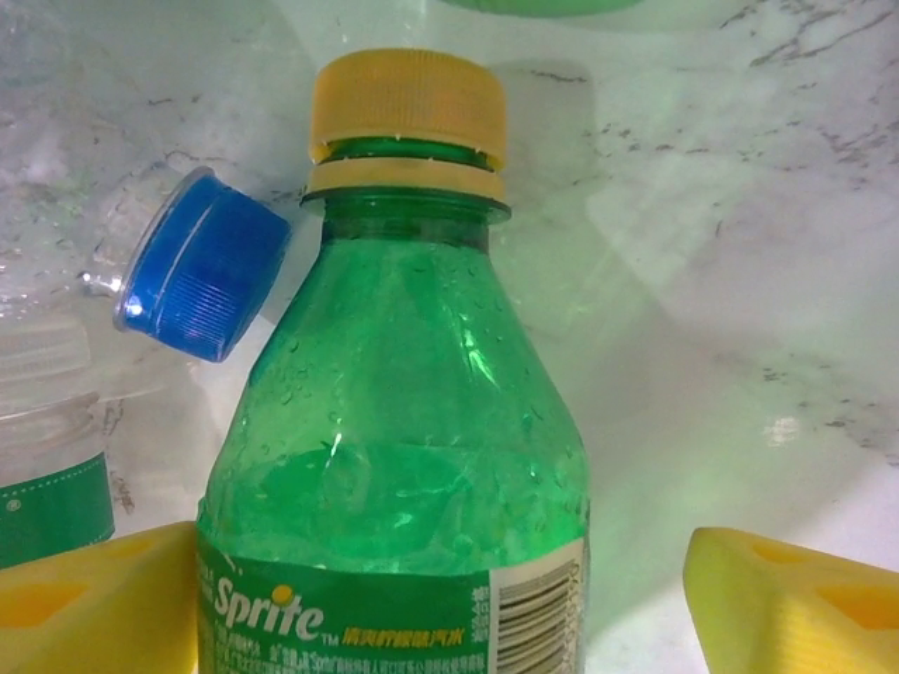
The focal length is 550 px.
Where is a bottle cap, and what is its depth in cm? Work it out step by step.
Pixel: (207, 260)
Edges: (164, 342), (243, 195)
Size in pixels = sqrt((243 - 164)**2 + (342 - 195)**2) = 167 px
Actual size ~ 2.9 cm
Depth = focal length * actual size / size in pixels = 550 * 2.9 / 167 = 9.6 cm
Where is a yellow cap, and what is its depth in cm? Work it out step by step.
Pixel: (419, 94)
Edges: (314, 103), (505, 111)
Size in pixels = sqrt((505 - 314)**2 + (111 - 103)**2) = 191 px
Actual size ~ 2.9 cm
Depth = focal length * actual size / size in pixels = 550 * 2.9 / 191 = 8.4 cm
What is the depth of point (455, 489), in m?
0.07
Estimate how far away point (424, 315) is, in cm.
7.7
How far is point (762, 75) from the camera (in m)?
0.09
